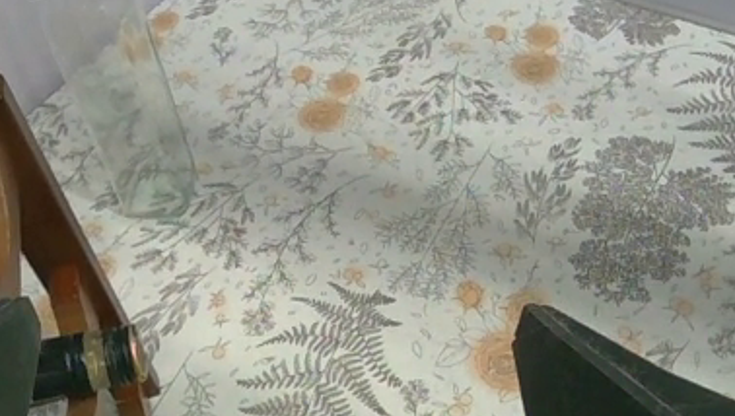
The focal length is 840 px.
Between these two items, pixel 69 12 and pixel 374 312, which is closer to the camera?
pixel 69 12

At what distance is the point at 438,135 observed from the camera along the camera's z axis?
2.207 feet

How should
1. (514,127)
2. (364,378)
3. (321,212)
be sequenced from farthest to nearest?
(514,127) > (321,212) > (364,378)

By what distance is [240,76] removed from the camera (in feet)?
2.41

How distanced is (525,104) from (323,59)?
180mm

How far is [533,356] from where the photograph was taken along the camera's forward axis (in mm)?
141

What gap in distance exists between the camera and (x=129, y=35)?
1.737ft

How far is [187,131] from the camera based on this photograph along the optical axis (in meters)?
0.69

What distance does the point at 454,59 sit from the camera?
0.73 metres

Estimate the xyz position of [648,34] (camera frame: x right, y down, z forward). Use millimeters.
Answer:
(236, -147, 732)

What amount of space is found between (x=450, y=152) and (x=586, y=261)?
137 millimetres

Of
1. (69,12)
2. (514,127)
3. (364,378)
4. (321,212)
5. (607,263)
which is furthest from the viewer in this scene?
(514,127)

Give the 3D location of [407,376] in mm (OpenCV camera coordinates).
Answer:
(24, 108, 539)

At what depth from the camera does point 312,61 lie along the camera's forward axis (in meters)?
0.74

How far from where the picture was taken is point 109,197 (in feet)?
2.14

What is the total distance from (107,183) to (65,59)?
0.16 meters

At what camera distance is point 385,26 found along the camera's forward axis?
2.512 feet

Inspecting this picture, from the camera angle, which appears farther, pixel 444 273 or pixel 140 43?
pixel 444 273

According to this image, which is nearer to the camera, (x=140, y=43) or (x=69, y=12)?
(x=69, y=12)

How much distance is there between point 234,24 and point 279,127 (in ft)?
0.49

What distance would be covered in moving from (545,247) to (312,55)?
0.28 meters

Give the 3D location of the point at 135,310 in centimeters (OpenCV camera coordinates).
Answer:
(-16.6, 7.3, 58.3)

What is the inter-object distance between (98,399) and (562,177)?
0.38m
